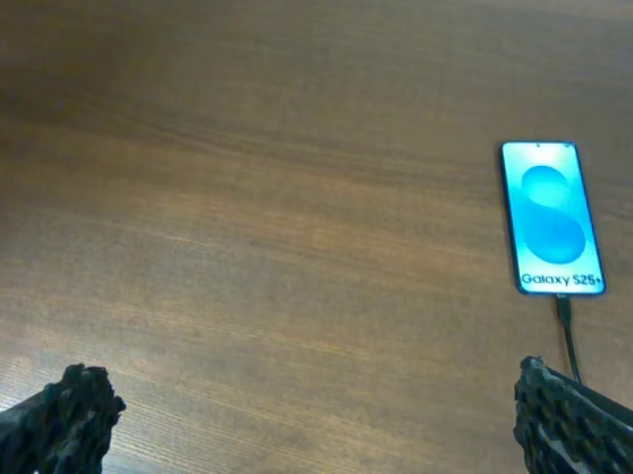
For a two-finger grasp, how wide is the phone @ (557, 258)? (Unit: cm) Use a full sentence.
The breadth of the phone @ (557, 258) is about 7.8 centimetres.
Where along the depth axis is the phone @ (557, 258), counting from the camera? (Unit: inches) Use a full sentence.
The depth of the phone @ (557, 258) is 15.2 inches.
